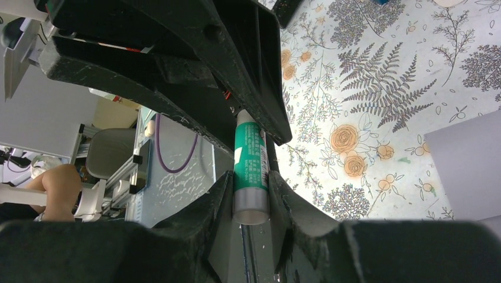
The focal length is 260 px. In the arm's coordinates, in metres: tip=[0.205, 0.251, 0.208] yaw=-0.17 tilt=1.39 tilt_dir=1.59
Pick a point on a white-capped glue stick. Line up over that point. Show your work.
White-capped glue stick: pixel (251, 206)
Where the gripper would land: (382, 216)
Error right in the picture ≈ 0.013 m (measured in the arm's xy plane; from this camera angle, the point appears left of the landing spot)
Error up in the picture ≈ -0.021 m (measured in the arm's xy plane; from this camera angle, the point appears above the landing spot)
Picture right, in the arm's axes = (cos(yaw), sin(yaw)) = (cos(-0.17), sin(-0.17)) = (0.986, -0.169)
Picture up, in the arm's axes = (-sin(yaw), cos(yaw)) = (0.169, 0.986)
Move = error right × picture right + error up × picture up = 0.013 × (0.986, -0.169) + (-0.021) × (0.169, 0.986) = (0.009, -0.023) m
Goal = tip + move = (0.205, 0.251) + (0.009, -0.023) = (0.214, 0.228) m
Length of the move = √(0.009² + (-0.023)²) = 0.025 m
Lined up to begin with (within 0.02 m)? 0.025 ≥ 0.02, so no
